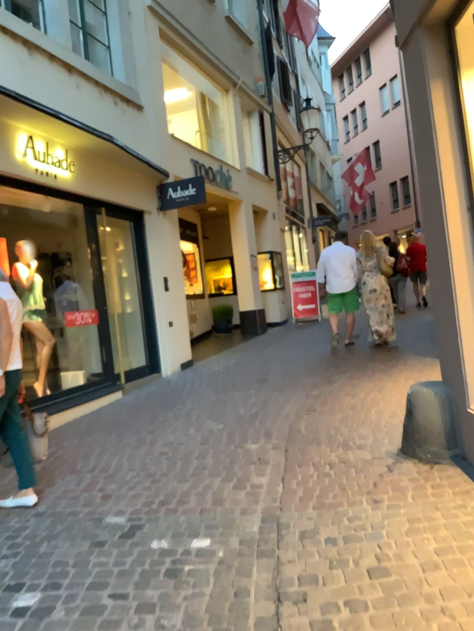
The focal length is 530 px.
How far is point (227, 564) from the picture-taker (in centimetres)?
246

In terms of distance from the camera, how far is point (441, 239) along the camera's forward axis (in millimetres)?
3238

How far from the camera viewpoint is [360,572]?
2273 mm

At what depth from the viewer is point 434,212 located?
3.20 metres

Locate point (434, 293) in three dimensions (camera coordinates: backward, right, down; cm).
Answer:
(-339, 127, -10)

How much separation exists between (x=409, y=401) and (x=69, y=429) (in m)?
3.14

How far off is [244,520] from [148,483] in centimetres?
89

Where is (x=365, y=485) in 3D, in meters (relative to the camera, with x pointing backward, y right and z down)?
(-3.12, 0.76, 1.04)

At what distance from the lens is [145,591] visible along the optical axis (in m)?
2.29

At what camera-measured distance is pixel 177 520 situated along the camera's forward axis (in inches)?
116

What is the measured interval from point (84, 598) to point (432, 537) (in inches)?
62.4

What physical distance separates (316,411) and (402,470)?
5.27ft

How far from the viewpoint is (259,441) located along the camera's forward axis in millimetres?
4195

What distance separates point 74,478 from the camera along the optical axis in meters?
3.73

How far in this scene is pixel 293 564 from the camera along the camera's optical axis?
2.40 metres

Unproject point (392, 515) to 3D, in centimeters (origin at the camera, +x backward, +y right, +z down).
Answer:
(-272, 80, 106)
